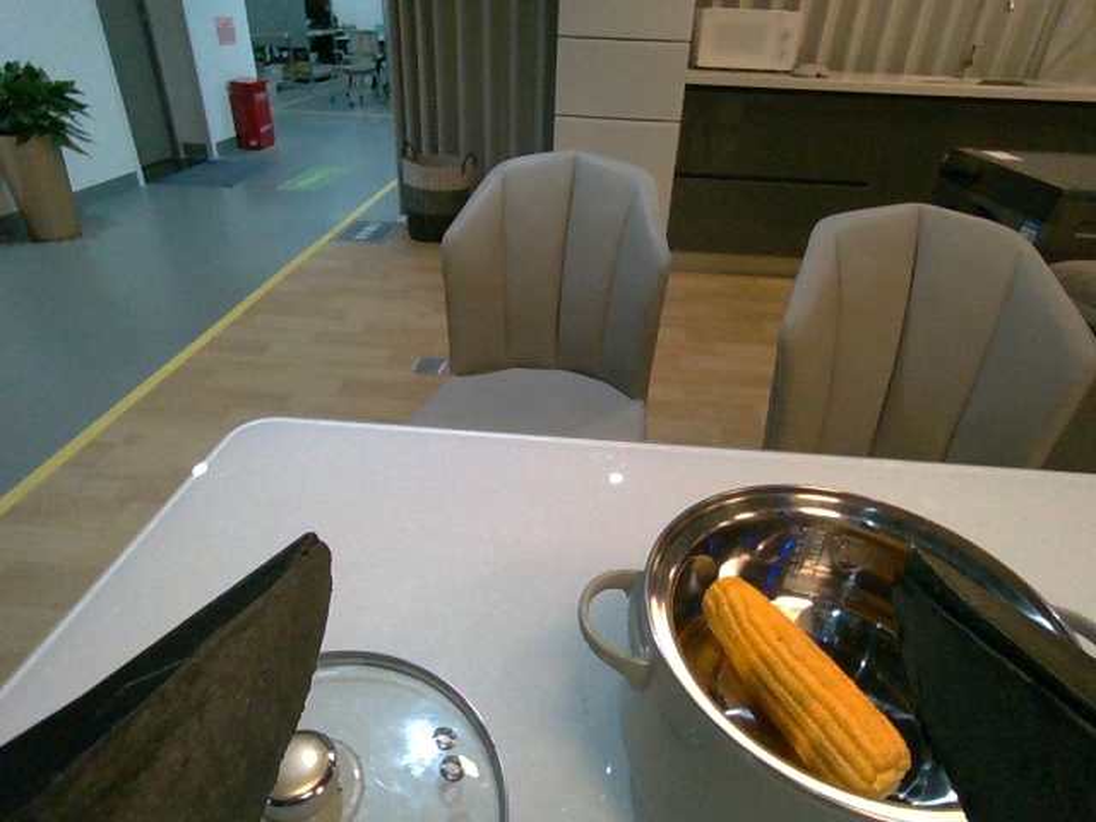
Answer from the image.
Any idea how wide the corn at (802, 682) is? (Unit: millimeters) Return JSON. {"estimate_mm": 49}
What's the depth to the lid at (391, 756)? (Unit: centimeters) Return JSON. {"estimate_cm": 44.7}
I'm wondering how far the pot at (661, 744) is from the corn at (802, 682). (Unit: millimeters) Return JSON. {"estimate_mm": 87}
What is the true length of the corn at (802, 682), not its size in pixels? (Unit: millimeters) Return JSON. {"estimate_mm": 150}
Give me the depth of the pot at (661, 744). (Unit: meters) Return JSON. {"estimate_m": 0.373}
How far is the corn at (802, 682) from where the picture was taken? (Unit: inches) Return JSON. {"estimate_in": 15.1}
